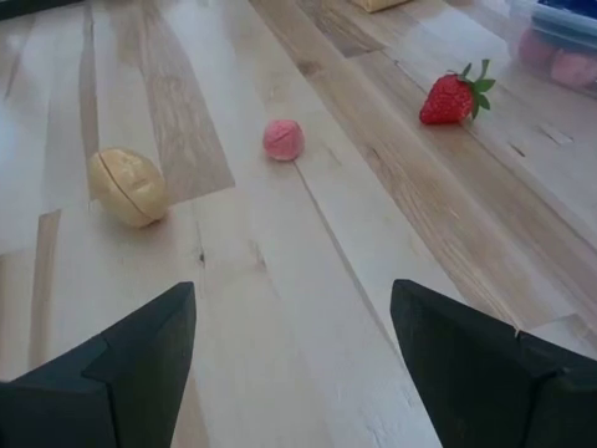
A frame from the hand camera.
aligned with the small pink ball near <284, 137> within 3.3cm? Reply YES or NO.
YES
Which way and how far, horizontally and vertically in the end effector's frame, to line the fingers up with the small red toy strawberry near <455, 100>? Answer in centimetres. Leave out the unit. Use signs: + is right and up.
[+12.4, +4.1]
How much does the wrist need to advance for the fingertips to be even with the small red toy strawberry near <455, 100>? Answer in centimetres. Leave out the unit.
18.8
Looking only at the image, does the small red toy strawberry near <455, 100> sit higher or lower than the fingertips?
higher
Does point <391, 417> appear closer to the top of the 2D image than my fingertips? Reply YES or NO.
NO
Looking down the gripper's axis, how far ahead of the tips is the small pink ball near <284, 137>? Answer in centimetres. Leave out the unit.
17.9
